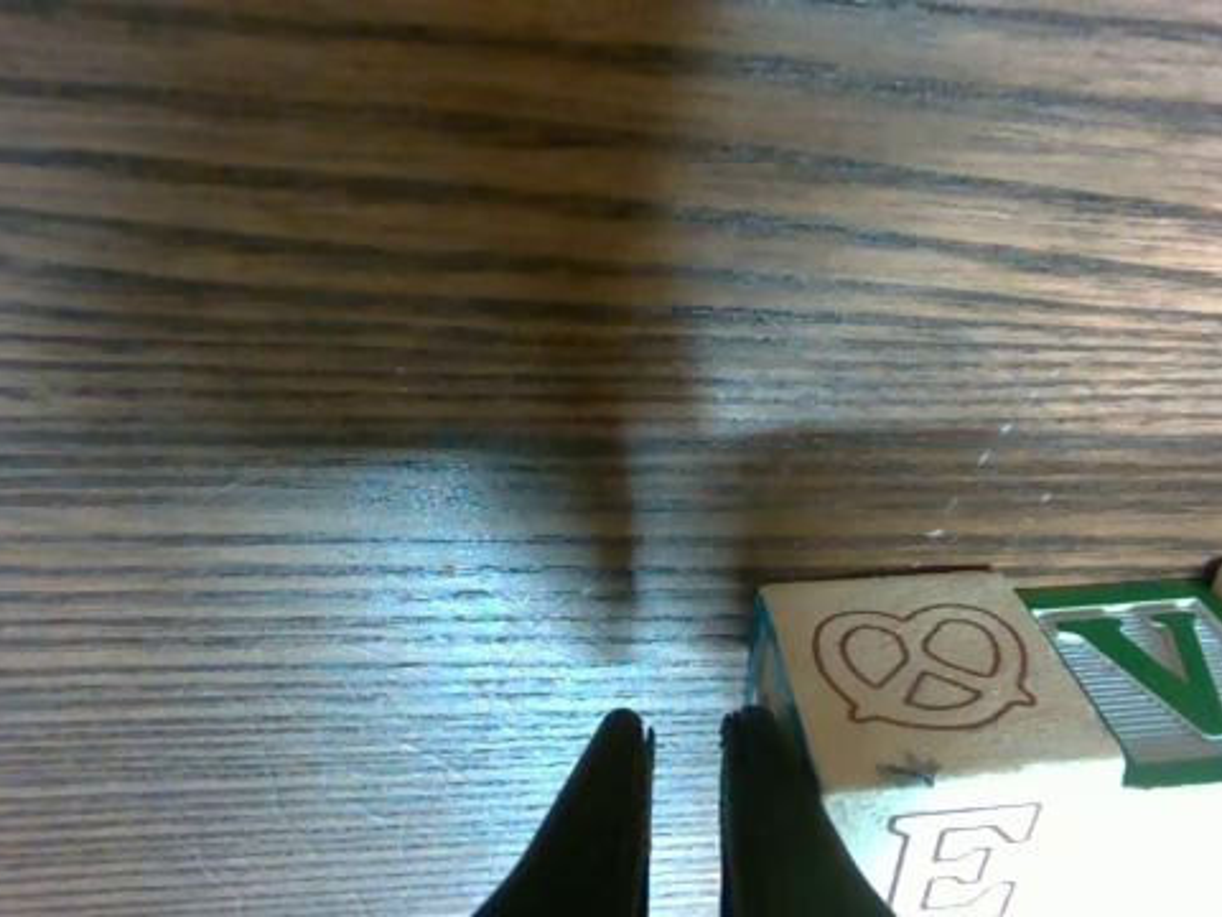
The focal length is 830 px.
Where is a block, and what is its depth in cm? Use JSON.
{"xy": [912, 676], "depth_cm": 8.8}
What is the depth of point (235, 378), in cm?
7.9
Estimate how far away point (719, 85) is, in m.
0.070
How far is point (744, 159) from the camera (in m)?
0.073
